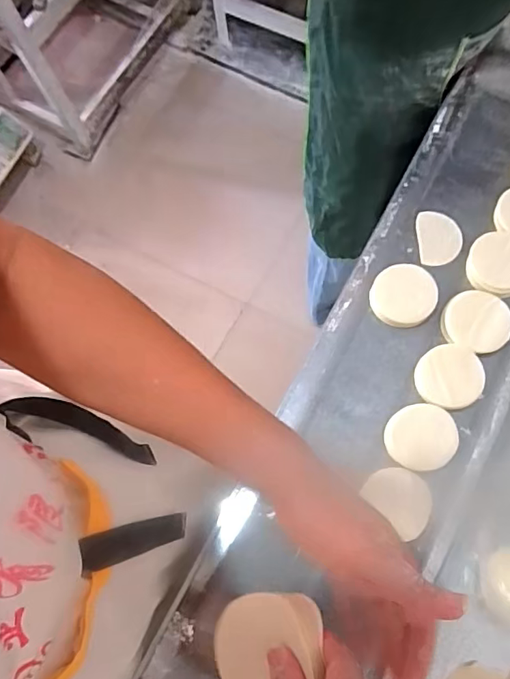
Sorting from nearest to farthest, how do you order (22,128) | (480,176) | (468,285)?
1. (468,285)
2. (480,176)
3. (22,128)

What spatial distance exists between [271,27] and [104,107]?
25.82 inches

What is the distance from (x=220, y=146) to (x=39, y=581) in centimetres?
193.8

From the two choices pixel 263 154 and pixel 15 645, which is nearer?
pixel 15 645

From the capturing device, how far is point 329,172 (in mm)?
1041

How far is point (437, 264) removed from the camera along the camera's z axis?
2.350 feet

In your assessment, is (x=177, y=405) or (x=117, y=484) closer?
(x=177, y=405)

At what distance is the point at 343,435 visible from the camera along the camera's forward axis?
63.2 centimetres

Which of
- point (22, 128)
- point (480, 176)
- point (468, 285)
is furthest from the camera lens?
point (22, 128)

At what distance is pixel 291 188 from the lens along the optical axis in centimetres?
195.5

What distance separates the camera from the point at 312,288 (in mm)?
1433

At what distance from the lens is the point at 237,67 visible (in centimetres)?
211.1

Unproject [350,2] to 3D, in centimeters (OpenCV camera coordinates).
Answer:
(14.0, -45.0, 78.3)

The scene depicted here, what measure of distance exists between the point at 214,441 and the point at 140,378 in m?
0.06

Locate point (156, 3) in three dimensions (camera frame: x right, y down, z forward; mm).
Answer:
(-342, -1201, 2184)

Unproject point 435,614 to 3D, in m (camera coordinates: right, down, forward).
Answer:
(0.108, 0.165, 0.259)

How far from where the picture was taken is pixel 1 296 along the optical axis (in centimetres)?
33.0

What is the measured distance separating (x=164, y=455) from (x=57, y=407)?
20.1cm

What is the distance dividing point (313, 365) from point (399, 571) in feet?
1.35

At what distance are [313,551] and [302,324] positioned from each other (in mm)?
1380

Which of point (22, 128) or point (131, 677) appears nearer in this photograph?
point (131, 677)

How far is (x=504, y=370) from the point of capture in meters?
0.64

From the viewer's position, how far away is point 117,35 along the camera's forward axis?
2.22 metres
